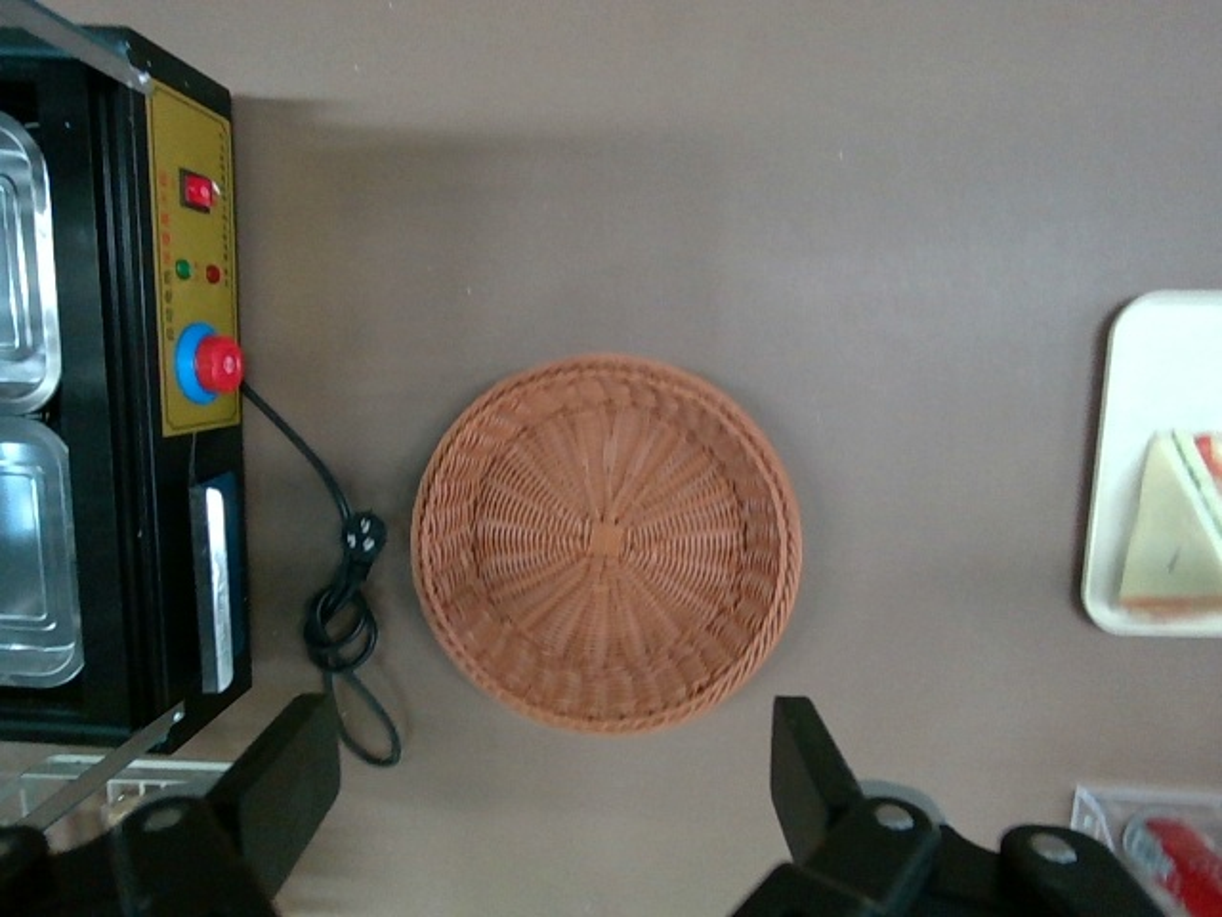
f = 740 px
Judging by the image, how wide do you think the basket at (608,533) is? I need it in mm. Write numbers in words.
Two hundred eighty-nine millimetres
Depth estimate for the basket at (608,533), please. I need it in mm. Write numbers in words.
Five hundred eighty-eight millimetres
